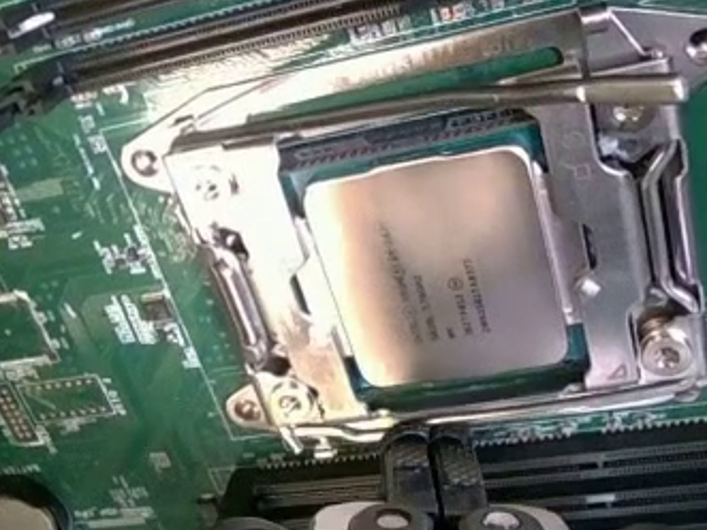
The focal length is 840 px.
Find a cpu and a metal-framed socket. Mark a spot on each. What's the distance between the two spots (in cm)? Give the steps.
Cpu: pixel (432, 261), depth: about 14.2 cm
Metal-framed socket: pixel (646, 223), depth: about 13.7 cm
Difference across the image: about 3.5 cm
Depth difference = 14.2 - 13.7 = 0.5 cm
Distance = sqrt(difference across the image^2 + depth difference^2) = sqrt(3.5^2 + 0.5^2) = 3.5 cm
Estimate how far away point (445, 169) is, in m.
0.135
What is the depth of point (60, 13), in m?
0.138
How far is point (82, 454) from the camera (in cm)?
18.9
